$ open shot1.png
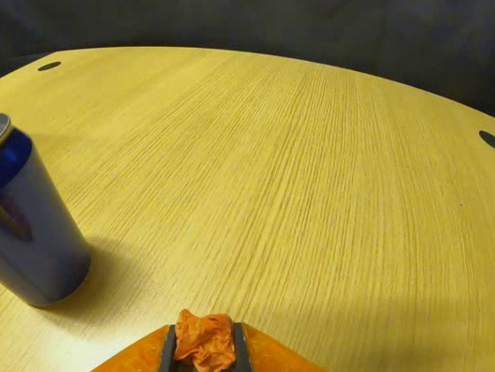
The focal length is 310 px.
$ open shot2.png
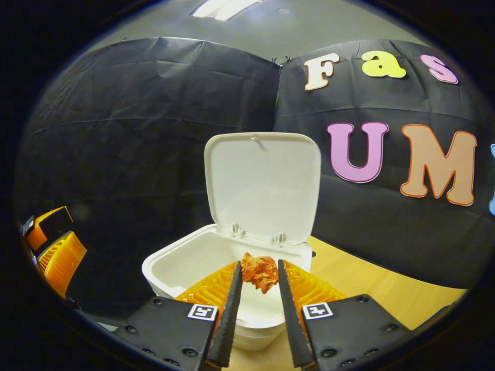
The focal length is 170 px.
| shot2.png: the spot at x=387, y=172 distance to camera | 48 cm |
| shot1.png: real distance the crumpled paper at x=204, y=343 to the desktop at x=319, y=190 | 15 cm |
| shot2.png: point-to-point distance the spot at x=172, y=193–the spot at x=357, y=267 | 111 cm |
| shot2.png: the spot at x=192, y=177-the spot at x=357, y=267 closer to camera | the spot at x=357, y=267 |
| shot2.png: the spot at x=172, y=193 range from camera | 104 cm |
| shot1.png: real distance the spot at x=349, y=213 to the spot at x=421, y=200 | 7 cm |
